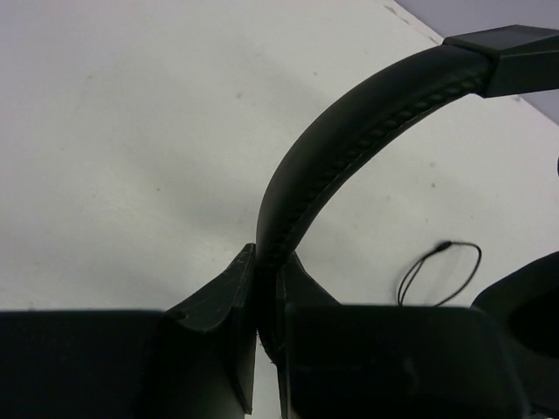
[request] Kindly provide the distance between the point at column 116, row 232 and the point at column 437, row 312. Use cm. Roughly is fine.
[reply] About 32 cm
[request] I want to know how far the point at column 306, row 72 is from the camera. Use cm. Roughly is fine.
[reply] About 39 cm
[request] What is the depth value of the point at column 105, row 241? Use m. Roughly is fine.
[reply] About 0.30 m
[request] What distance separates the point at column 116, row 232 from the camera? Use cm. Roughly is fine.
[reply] About 31 cm
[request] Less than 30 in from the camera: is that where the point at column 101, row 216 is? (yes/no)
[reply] Yes
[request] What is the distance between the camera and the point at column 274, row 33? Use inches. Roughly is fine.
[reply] About 15 in
